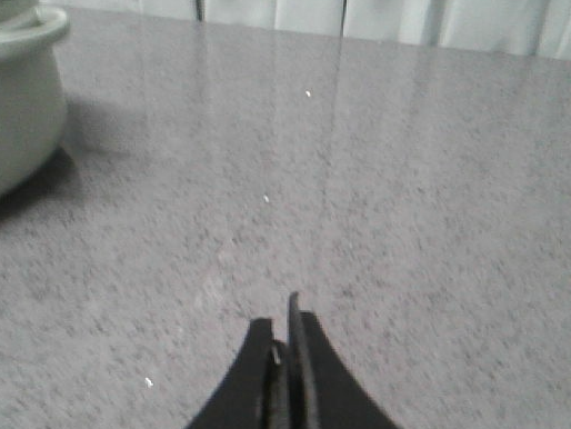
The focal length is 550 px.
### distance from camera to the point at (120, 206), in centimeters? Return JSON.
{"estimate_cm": 38.2}

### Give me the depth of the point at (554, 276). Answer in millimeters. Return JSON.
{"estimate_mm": 344}

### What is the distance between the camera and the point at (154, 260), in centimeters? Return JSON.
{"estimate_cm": 33.6}

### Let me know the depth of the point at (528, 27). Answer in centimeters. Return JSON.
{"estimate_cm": 66.5}

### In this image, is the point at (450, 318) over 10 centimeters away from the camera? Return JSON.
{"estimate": true}

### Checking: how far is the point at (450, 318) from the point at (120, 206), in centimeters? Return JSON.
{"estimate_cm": 22.9}

